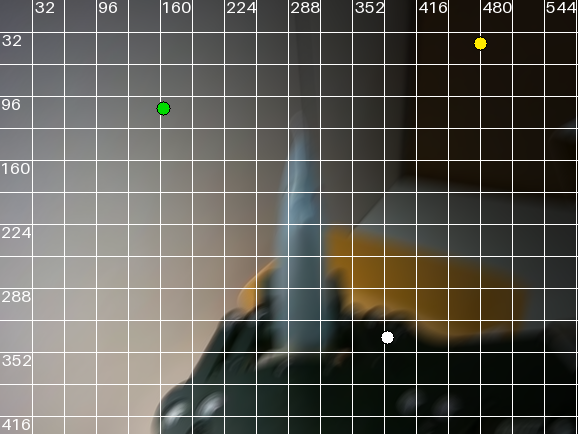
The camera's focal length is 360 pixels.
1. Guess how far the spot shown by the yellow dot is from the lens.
742mm
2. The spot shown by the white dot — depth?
146mm
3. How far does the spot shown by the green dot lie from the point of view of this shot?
326mm
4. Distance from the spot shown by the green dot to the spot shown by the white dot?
282mm
